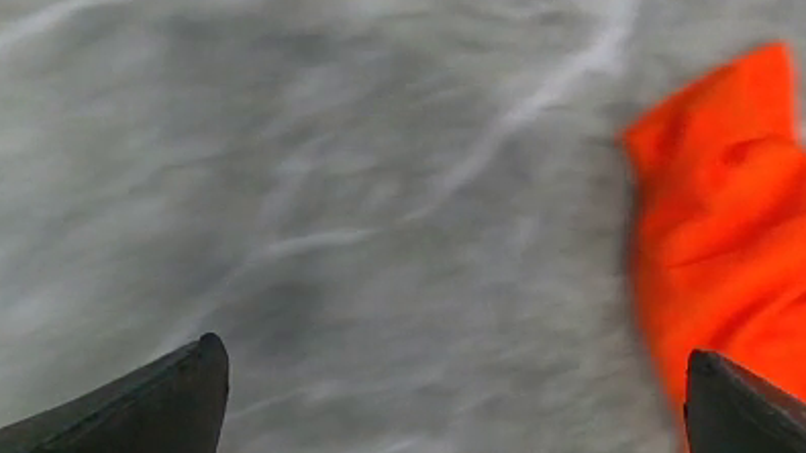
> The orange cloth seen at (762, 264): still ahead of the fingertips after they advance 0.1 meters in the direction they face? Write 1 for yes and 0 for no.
0
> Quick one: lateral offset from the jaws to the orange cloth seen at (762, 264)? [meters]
right 0.088
